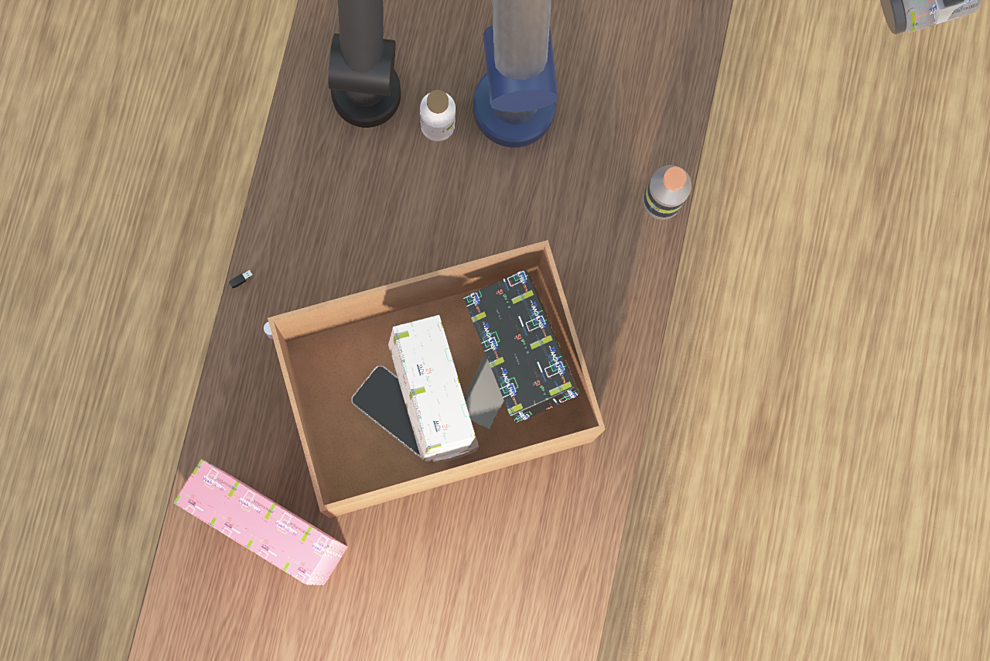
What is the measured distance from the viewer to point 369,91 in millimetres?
2068

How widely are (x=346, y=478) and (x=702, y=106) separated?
2.444ft

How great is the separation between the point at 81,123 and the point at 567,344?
1422 millimetres

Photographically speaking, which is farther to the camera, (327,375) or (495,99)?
(327,375)

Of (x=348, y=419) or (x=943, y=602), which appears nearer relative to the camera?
(x=348, y=419)

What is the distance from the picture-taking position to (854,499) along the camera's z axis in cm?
297.6

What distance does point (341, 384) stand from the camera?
212.9 cm

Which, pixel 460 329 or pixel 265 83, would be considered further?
pixel 265 83

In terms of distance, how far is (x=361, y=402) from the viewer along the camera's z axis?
211.8 centimetres

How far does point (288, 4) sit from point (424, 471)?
135.0cm

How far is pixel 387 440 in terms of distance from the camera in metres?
2.12

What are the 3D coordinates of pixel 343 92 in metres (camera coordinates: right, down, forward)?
(-0.215, -0.339, 2.167)

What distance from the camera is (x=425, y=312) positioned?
2151mm

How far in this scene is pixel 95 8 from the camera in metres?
3.08

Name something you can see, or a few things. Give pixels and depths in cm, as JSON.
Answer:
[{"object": "box", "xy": [260, 524], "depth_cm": 180.5}, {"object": "plug", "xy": [240, 279], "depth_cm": 214.2}]

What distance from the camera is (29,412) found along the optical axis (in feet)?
9.66

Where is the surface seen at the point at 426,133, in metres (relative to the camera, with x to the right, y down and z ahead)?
(-0.098, -0.282, 2.179)

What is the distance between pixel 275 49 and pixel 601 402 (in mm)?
1300
